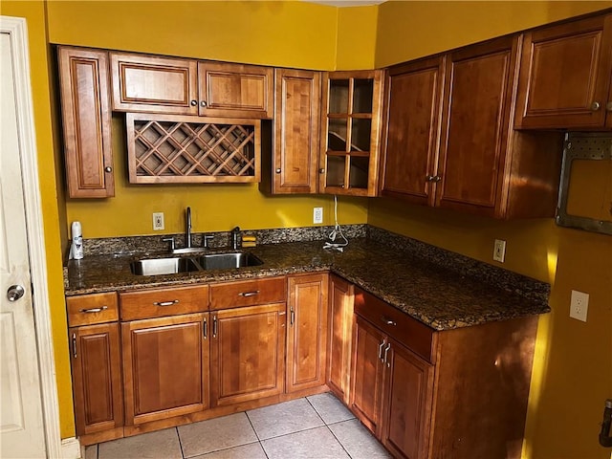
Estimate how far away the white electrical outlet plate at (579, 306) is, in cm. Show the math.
Endpoints: (580, 291), (577, 320)
True size ≈ 12.3 cm
Apparent size = √((580 − 577)² + (320 − 291)²) = 29 px
Focal length ≈ 440 px
Depth = focal length × true size ÷ apparent size = 440 × 12.3 ÷ 29 = 186.6 cm
